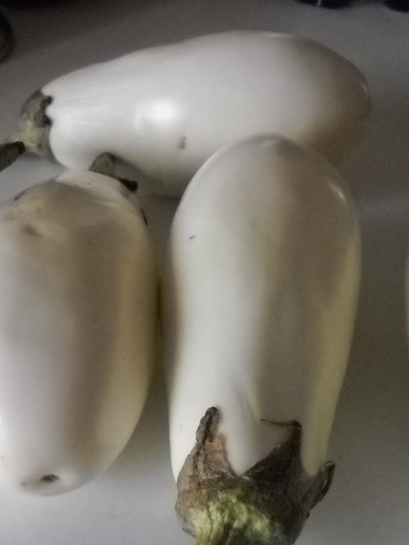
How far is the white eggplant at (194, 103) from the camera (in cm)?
46.3
